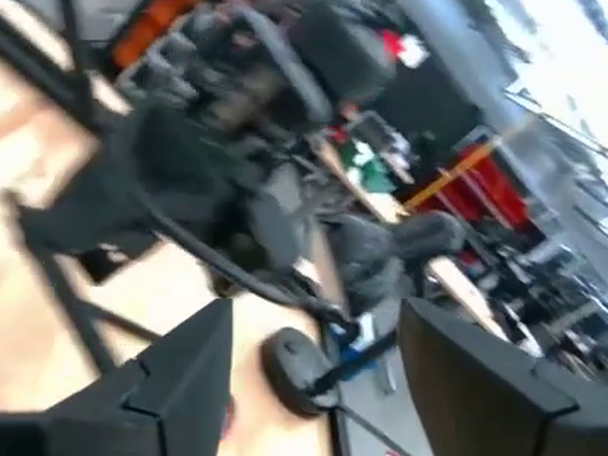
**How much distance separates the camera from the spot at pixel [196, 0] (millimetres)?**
It's 2220 mm away.

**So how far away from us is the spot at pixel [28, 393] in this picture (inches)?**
The depth is 14 in.

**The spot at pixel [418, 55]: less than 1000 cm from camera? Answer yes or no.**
Yes.

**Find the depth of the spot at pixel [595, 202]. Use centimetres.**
Estimated at 490 cm.

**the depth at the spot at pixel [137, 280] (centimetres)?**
About 53 cm from the camera.

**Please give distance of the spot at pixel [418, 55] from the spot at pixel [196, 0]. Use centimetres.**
They're about 307 cm apart.

